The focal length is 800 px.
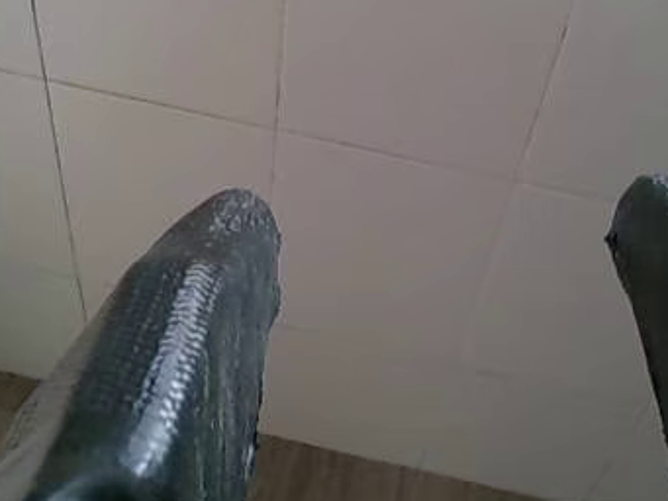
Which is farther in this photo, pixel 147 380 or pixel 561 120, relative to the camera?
pixel 561 120

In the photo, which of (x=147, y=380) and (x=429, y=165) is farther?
(x=429, y=165)

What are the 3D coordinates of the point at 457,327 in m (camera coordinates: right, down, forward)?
(0.104, 0.064, 0.670)

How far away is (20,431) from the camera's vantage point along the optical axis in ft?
0.209

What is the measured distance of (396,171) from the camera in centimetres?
56.5

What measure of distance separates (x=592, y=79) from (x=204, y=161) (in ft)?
0.952

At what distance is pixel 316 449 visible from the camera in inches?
33.94

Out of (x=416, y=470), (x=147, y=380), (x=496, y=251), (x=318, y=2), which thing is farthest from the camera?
(x=416, y=470)

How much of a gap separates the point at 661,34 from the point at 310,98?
230 millimetres

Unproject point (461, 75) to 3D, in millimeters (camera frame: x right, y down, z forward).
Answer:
(82, -112, 497)

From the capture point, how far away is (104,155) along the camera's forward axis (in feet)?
2.041

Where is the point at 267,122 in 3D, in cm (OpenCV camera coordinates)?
(-4.7, -9.2, 56.2)

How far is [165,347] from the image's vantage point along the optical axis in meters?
0.066

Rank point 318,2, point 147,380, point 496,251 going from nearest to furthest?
point 147,380, point 318,2, point 496,251

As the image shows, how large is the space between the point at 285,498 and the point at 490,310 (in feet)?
1.050

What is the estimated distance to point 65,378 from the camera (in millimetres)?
66

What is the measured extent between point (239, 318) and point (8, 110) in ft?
1.954

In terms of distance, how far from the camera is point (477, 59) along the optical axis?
486 millimetres

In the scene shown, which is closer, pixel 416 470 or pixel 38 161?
pixel 38 161

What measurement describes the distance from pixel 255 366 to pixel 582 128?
458 mm

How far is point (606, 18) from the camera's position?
1.464 ft

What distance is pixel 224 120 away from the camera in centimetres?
57.2

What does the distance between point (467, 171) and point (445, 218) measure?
0.048m
